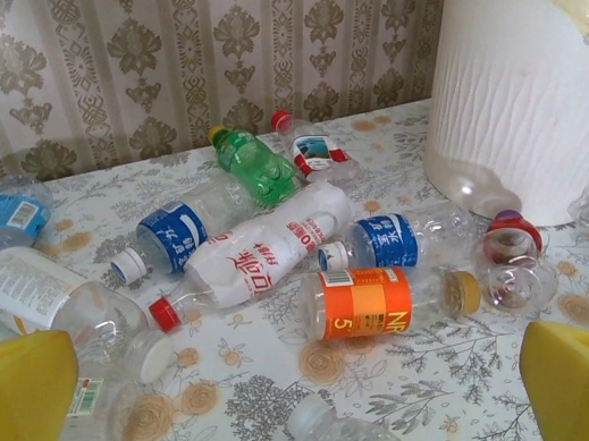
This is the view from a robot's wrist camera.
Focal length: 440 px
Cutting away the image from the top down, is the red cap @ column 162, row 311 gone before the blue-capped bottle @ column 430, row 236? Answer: No
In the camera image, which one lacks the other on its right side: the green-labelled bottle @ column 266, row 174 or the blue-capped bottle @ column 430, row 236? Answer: The blue-capped bottle
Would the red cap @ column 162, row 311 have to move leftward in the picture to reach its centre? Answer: No
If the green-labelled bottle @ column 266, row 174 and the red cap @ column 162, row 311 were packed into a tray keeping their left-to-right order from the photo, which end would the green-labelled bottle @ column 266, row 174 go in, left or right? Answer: Right
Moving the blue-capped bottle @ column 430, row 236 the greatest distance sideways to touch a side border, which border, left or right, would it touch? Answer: Left
